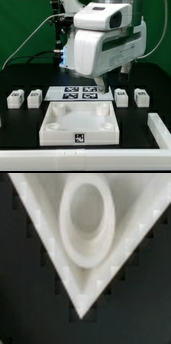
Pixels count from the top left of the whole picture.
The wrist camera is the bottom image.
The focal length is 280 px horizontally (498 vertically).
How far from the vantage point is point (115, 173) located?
0.180 metres

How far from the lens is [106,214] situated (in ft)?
0.533

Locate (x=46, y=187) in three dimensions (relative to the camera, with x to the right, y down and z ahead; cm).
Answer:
(-2.5, -2.6, 18.2)

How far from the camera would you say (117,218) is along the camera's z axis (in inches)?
7.27

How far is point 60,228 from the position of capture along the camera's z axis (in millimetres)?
161

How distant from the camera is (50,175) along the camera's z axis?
0.181 m

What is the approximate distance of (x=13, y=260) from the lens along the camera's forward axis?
0.193 m

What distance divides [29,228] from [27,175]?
0.032 m

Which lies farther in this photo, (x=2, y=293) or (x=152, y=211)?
(x=2, y=293)

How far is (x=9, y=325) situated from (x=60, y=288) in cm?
4.0

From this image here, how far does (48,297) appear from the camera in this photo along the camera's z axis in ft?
0.648

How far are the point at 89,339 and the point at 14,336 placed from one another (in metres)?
0.053

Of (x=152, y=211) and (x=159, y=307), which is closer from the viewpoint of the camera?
(x=152, y=211)

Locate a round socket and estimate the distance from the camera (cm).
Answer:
(87, 211), 18.4 cm

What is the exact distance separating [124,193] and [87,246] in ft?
0.109

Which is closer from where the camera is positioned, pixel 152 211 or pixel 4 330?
pixel 152 211

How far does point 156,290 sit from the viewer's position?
0.196 meters

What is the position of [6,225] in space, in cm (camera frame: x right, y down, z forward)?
(-5.3, -1.3, 18.9)
